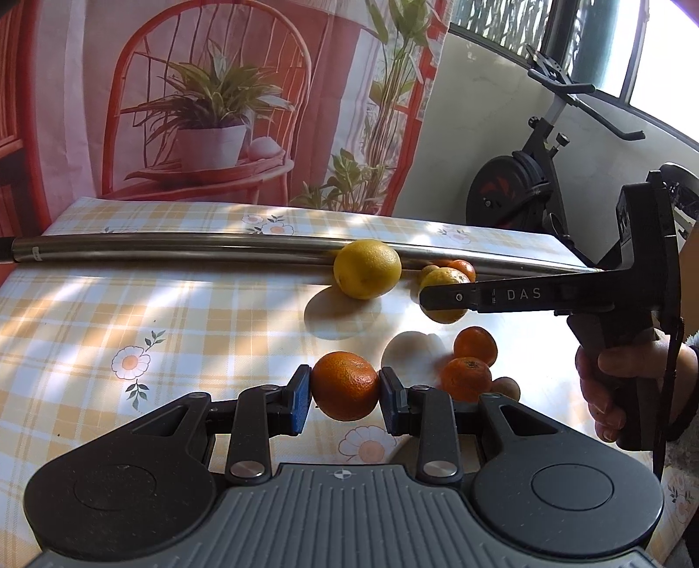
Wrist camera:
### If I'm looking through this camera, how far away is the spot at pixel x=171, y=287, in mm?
257 mm

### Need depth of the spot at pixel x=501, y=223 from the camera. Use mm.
1192 mm

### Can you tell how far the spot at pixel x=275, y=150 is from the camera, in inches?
24.4 in

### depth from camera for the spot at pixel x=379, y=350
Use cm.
25.3 cm

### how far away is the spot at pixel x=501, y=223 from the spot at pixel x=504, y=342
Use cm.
107.9 cm

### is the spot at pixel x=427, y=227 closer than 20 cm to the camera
no

